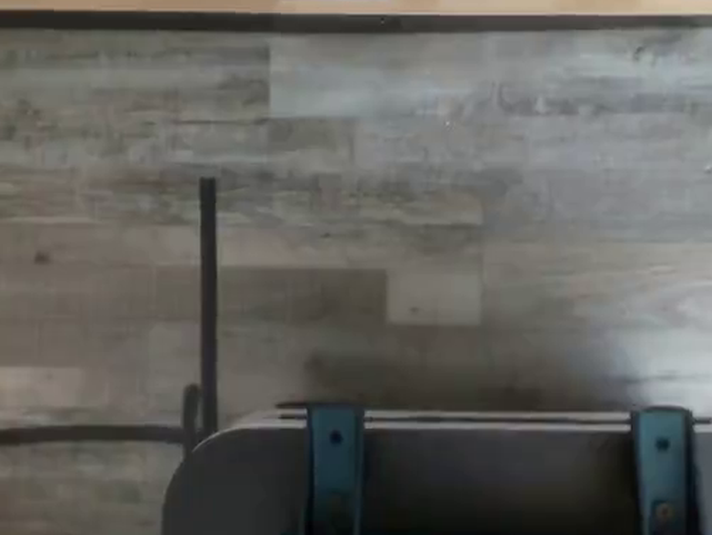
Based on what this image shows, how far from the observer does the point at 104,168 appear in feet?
3.319

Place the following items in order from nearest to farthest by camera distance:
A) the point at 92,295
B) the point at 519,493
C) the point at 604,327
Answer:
the point at 519,493
the point at 604,327
the point at 92,295

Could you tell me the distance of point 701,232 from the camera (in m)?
0.937

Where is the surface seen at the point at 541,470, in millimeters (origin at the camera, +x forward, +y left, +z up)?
(638, -139, -152)

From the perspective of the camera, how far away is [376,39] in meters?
0.983

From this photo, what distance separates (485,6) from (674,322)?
401 mm

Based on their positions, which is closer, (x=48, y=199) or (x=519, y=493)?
(x=519, y=493)

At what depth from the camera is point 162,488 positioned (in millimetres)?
993

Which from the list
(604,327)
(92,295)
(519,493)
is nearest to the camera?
(519,493)

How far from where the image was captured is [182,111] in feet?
3.291

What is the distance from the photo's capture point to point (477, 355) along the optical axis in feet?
3.146

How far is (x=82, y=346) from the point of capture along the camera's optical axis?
1009mm

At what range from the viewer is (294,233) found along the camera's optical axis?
98.7cm

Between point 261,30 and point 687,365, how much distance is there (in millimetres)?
610

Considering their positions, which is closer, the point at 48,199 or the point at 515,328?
the point at 515,328

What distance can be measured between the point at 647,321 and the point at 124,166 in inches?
24.52

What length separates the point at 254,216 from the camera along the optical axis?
99.2cm

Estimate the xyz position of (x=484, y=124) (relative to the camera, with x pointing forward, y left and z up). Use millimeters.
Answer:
(965, -146, 163)

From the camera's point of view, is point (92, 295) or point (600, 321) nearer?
point (600, 321)

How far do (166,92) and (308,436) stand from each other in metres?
0.531

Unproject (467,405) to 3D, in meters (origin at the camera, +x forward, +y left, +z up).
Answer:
(0.958, -0.125, -0.155)

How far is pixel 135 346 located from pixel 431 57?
1.566 ft

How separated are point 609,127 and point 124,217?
56.5cm
